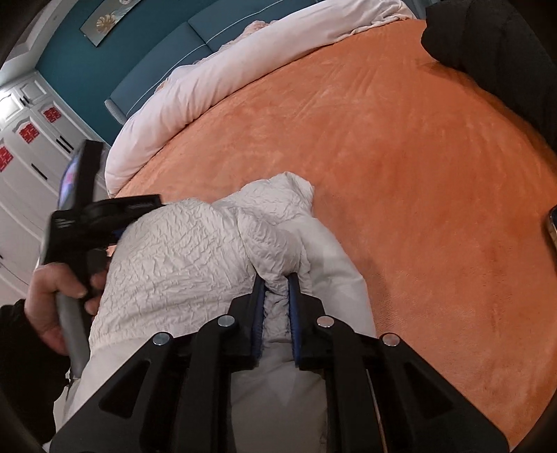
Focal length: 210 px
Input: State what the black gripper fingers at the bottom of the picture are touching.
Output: Shiny, pale grey fabric
Input: Is pixel x=277, y=214 farther from the camera than pixel x=273, y=249?
Output: Yep.
Input: Could you estimate how far the jacket at x=174, y=251 is from the camera? No need to be exact.
Output: ~125 mm.
Input: Straight-line distance, pixel x=273, y=249 to the jacket at x=174, y=251? No need to be exact.
Output: ~63 mm.
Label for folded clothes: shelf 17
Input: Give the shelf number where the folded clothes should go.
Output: Shelf 17
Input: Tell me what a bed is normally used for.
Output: A bed is normally used for sleeping or resting.
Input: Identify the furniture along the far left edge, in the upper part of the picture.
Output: It is a white cabinet with red decorations on its doors.
Input: I want the one farther from the camera, pixel x=158, y=100 or pixel x=269, y=211.
Output: Pixel x=158, y=100.
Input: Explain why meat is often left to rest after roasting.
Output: Resting helps the meat keep its juices when it is sliced.
